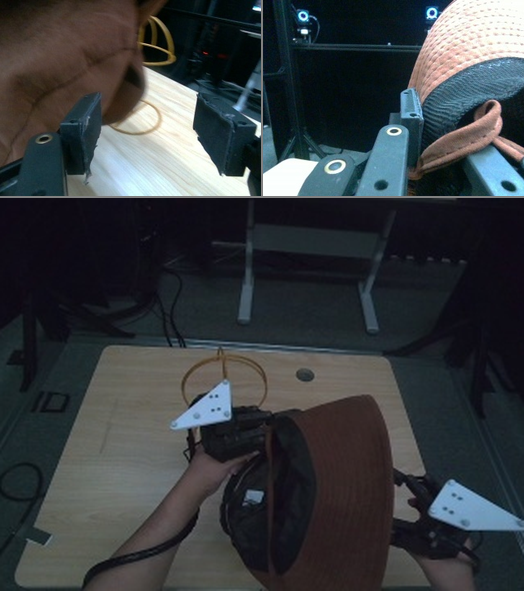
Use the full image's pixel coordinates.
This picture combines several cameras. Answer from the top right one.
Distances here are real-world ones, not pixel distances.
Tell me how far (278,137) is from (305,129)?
185 millimetres

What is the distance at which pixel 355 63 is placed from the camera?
4.476 feet

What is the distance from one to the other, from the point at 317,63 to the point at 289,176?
1.101m

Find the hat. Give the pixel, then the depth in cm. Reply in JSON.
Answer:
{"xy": [492, 61], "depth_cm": 8.2}

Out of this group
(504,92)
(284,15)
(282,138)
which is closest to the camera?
(504,92)

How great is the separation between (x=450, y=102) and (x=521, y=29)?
0.191 feet

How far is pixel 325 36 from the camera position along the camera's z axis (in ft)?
4.685

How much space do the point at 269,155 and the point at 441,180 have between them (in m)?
2.035

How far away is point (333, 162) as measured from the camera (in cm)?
6.3

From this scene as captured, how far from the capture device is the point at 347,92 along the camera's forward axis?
144.8cm

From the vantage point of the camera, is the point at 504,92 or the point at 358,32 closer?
the point at 504,92

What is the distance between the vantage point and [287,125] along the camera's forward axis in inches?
55.26

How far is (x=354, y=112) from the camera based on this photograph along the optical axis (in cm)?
147.8

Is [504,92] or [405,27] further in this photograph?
[405,27]

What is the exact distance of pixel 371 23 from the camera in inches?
52.01

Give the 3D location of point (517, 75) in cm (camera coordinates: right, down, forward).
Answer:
(5.2, -0.9, 7.1)

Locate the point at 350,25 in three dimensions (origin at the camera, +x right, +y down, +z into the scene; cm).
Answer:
(-32.3, -55.5, 136.1)

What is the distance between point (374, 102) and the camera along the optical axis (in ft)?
4.608
